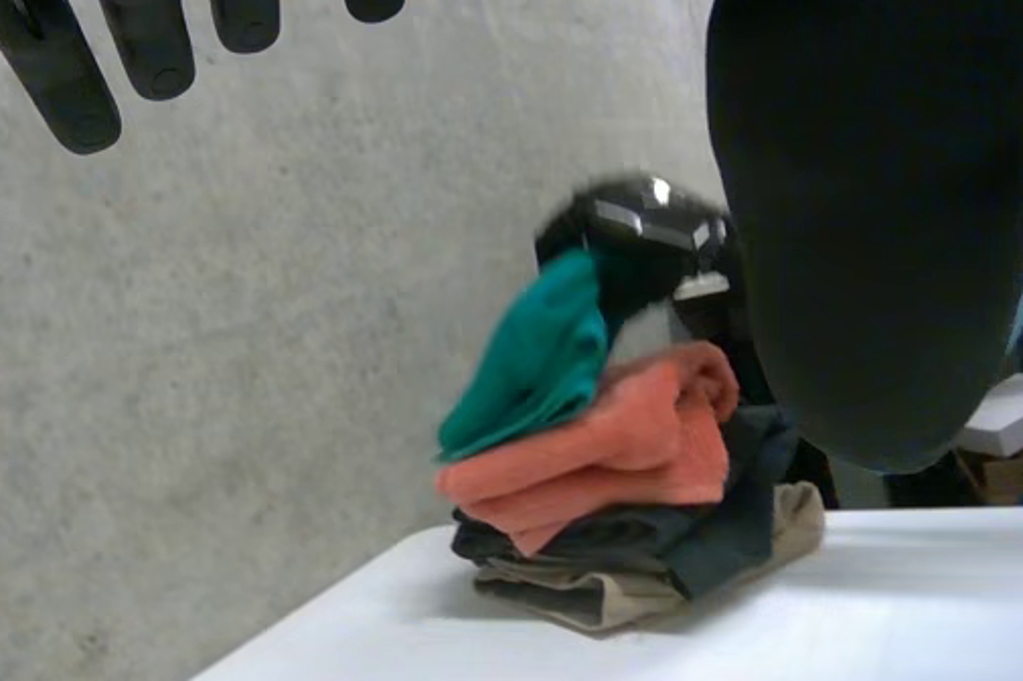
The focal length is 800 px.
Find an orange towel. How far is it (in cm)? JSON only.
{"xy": [647, 444], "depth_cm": 54.3}
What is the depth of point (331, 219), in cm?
98.0
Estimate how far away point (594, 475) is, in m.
0.579
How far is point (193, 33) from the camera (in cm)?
85.8
